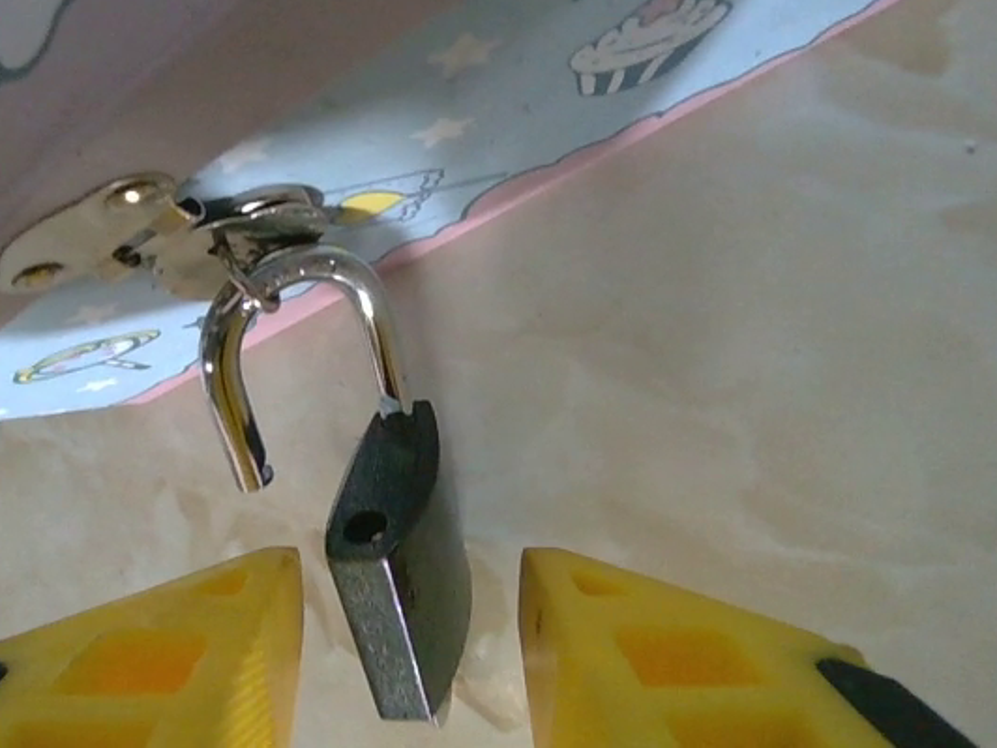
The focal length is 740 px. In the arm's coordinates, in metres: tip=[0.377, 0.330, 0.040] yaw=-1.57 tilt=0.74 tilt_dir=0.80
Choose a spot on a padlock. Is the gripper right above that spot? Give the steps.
Padlock: pixel (396, 550)
Spot straight below the gripper: (412, 584)
Offset right in the image ≈ 0.003 m
Offset up in the image ≈ 0.007 m
Image right, in the arm's axes = (cos(yaw), sin(yaw)) = (cos(-1.57), sin(-1.57)) = (0.001, -1.000)
Image up, in the arm's axes = (-sin(yaw), cos(yaw)) = (1.000, 0.001)
Move = offset right · image right + offset up · image up = 0.003 · (0.001, -1.000) + 0.007 · (1.000, 0.001) = (0.007, -0.003) m
Target = tip + move = (0.377, 0.330) + (0.007, -0.003) = (0.384, 0.327) m
Length of the move = √(0.007² + (-0.003)²) = 0.008 m
Lined up (within 0.02 m)? 0.008 < 0.02, so yes
